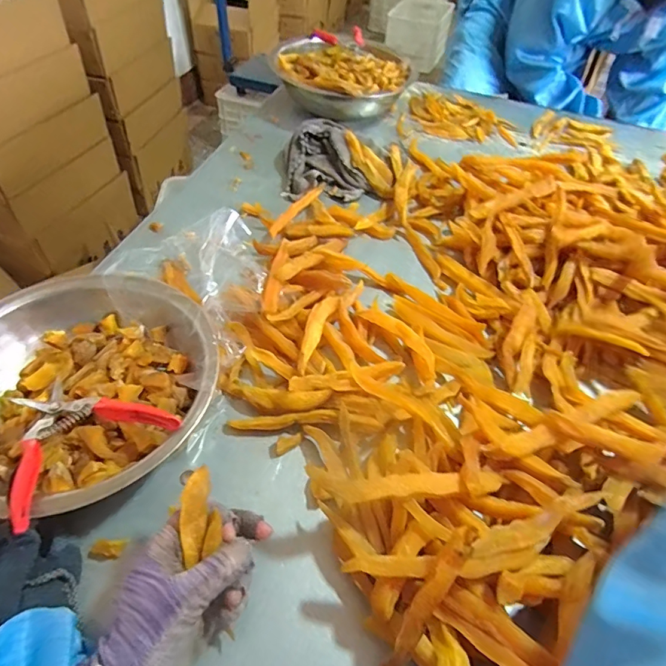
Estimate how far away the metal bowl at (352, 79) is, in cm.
91.0
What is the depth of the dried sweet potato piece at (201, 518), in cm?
33.1
